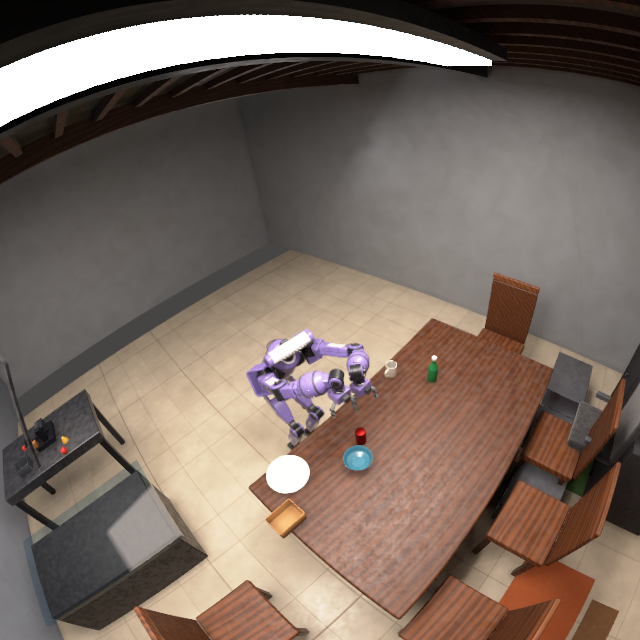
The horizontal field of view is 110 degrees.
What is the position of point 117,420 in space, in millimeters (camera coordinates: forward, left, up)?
(3295, 2386, -1184)

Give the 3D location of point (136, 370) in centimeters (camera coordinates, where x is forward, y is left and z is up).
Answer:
(398.8, 247.7, -68.2)

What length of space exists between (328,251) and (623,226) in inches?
169.46

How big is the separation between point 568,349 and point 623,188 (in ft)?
6.378

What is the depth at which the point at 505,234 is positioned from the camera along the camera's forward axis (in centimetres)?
310.4

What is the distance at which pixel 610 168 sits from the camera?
6.257 feet

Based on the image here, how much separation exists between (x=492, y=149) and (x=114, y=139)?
16.392ft

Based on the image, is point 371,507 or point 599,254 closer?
point 371,507

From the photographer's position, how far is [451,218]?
3.507m

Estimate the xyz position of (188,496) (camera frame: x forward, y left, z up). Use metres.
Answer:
(2.495, 1.161, -1.558)

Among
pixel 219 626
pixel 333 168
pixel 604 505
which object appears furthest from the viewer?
pixel 333 168

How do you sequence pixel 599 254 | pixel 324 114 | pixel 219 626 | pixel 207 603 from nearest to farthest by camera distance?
pixel 219 626 < pixel 207 603 < pixel 599 254 < pixel 324 114

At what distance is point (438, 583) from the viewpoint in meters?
1.677

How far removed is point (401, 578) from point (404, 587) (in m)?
0.051

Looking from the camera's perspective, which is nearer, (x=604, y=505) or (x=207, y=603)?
(x=604, y=505)

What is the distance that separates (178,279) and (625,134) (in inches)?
253.00

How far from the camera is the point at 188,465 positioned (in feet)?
9.067

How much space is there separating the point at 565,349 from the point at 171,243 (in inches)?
234.96

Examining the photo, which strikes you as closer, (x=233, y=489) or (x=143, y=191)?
(x=233, y=489)

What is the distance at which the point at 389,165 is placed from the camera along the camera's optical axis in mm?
3709

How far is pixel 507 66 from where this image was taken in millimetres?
2048

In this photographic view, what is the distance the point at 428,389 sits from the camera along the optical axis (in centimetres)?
216.0

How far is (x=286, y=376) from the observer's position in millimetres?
2180
